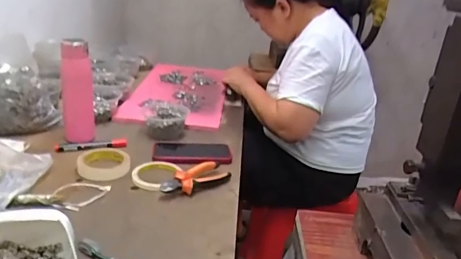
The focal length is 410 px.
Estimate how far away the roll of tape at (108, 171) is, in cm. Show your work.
Edges: (76, 163), (130, 163)
Physical span across the line of sight ~ 10.8 cm
Span in pixels = 130 - 76 = 54 px
Depth = focal length * physical span / span in pixels = 410 * 10.8 / 54 = 82.0 cm
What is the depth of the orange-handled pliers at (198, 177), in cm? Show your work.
Edges: (160, 191), (218, 163)
Physical span across the line of sight ~ 12.0 cm
Span in pixels = sqrt((218 - 160)**2 + (191 - 163)**2) = 64 px
Depth = focal length * physical span / span in pixels = 410 * 12.0 / 64 = 76.9 cm
